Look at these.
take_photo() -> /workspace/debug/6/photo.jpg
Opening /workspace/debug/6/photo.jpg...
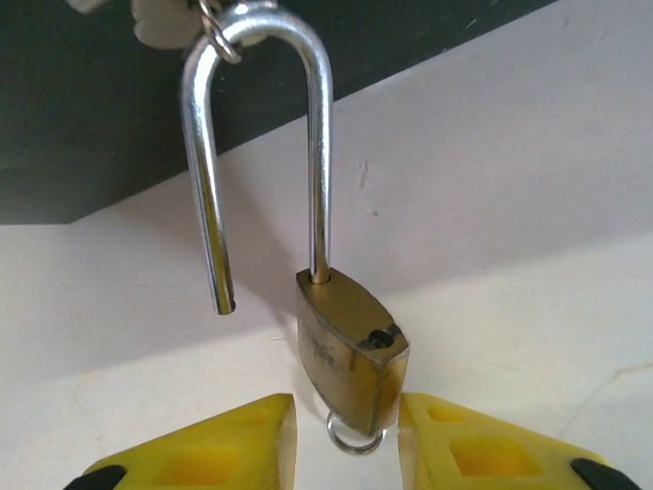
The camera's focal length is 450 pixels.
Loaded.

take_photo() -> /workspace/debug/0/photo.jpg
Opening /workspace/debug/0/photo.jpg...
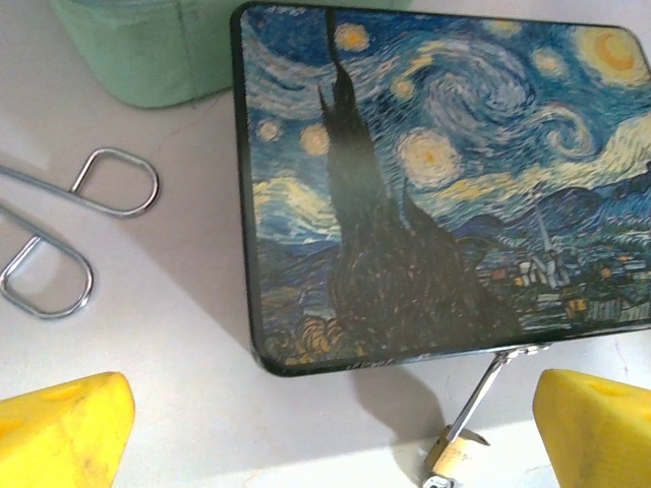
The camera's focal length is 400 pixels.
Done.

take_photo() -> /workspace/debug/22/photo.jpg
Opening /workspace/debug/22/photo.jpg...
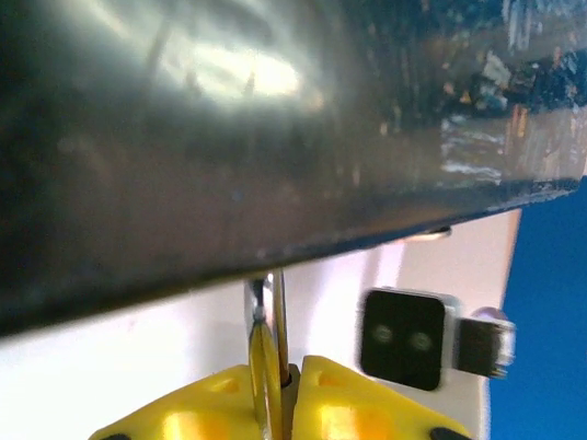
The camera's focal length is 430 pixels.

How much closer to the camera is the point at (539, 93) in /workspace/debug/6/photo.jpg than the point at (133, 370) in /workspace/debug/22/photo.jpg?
0.073 m.
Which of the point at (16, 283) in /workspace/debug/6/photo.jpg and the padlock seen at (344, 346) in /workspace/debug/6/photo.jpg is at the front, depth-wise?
The padlock seen at (344, 346) in /workspace/debug/6/photo.jpg.
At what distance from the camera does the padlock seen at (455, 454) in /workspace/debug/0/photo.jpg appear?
Around 0.215 m.
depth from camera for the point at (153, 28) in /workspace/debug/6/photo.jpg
Around 0.062 m.
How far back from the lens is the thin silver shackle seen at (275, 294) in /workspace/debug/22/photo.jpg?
Around 0.074 m.
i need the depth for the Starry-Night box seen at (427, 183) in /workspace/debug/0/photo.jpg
Around 0.186 m.
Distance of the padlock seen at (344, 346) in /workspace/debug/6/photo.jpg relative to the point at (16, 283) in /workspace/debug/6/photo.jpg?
Around 0.148 m.
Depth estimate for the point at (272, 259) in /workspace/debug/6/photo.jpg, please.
Around 0.124 m.
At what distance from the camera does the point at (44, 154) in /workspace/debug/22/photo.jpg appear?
Around 0.037 m.
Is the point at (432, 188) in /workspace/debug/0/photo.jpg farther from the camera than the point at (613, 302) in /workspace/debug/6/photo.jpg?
Yes.
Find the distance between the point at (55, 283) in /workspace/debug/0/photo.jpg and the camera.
Around 0.222 m.
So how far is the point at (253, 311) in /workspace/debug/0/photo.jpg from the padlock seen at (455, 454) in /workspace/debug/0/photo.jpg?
Around 0.145 m.
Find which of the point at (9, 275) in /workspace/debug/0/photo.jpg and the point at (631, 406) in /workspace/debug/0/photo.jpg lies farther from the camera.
The point at (9, 275) in /workspace/debug/0/photo.jpg.
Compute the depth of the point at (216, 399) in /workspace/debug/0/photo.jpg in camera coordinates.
Around 0.220 m.
